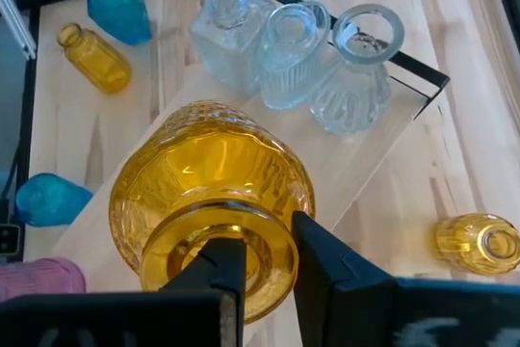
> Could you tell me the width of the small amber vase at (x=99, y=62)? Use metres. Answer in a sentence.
The estimated width of the small amber vase at (x=99, y=62) is 0.06 m.
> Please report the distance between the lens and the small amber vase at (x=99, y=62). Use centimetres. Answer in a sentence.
The z-distance from the camera to the small amber vase at (x=99, y=62) is 45 cm.
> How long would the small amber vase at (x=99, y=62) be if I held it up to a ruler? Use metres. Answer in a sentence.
The actual length of the small amber vase at (x=99, y=62) is close to 0.12 m.
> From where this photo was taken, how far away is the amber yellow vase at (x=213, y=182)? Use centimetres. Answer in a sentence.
The camera is separated from the amber yellow vase at (x=213, y=182) by 10 cm.
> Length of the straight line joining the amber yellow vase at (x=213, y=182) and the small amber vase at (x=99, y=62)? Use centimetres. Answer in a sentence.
As the crow flies, the amber yellow vase at (x=213, y=182) to the small amber vase at (x=99, y=62) is 43 cm.
